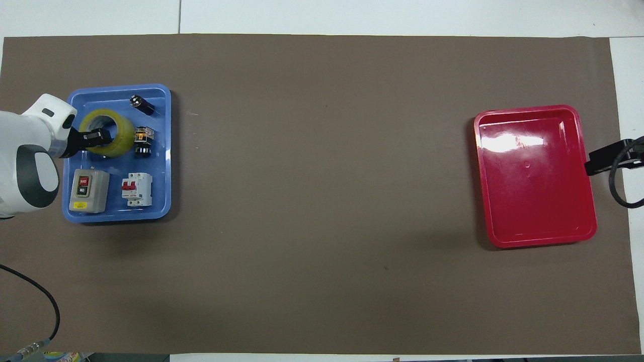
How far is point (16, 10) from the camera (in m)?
0.919
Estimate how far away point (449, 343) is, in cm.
81.4
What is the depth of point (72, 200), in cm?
80.3
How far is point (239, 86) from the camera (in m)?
0.882
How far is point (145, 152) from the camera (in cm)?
84.1
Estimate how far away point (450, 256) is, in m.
0.838
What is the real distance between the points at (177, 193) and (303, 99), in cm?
39.1
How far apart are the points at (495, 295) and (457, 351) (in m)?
0.161
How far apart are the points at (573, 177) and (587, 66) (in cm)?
29.3
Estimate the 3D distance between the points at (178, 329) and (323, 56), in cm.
75.6
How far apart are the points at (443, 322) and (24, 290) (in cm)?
99.8
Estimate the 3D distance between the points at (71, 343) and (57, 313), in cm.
7.8
